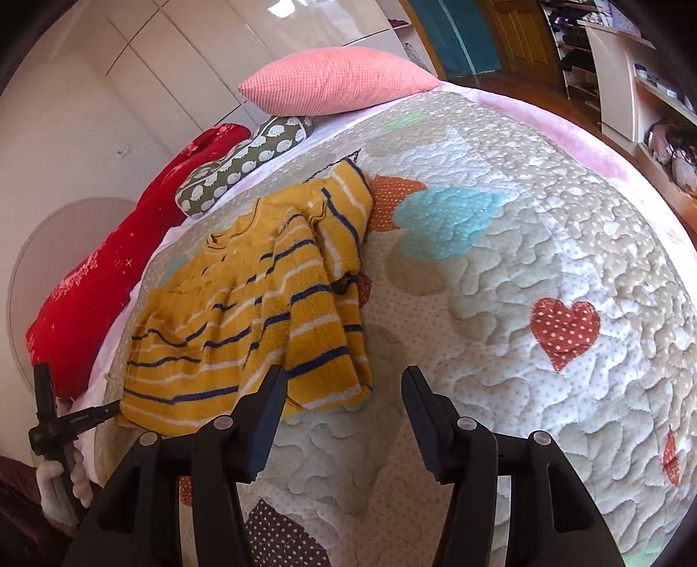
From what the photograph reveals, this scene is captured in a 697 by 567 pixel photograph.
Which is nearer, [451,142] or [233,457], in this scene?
[233,457]

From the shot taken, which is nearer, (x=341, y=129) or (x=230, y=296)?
(x=230, y=296)

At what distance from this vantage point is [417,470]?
0.110 metres

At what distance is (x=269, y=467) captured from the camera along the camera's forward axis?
14.7cm

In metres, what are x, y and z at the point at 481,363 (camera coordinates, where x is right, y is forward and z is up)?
(0.072, 0.125, -0.033)

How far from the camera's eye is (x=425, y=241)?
18.9cm

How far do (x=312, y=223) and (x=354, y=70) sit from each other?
409 mm

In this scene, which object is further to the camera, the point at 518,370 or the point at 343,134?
the point at 343,134

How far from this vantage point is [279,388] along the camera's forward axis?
0.336 feet

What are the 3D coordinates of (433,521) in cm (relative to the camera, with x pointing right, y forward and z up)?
(4.3, 8.9, -10.4)

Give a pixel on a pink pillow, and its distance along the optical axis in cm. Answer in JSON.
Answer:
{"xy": [336, 83], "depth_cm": 38.9}

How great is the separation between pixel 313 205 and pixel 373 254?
10.4 cm

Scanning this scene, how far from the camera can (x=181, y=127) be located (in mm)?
1610

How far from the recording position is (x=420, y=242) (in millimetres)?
191

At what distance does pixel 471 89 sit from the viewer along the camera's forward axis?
31.8 centimetres

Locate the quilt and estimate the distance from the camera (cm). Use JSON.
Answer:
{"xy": [501, 271], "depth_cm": 14.6}

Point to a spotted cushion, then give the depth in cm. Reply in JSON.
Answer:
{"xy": [244, 166], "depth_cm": 57.5}

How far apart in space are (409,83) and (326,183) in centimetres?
39.9

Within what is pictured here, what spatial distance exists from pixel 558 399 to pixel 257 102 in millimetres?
581

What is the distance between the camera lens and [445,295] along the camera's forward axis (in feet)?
0.521
